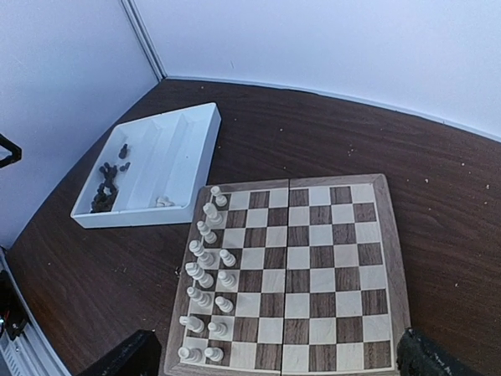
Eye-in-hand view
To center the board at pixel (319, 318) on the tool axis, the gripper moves 5.1 cm right and 15.4 cm down.
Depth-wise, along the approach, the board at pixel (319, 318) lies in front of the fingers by 15.4 cm.
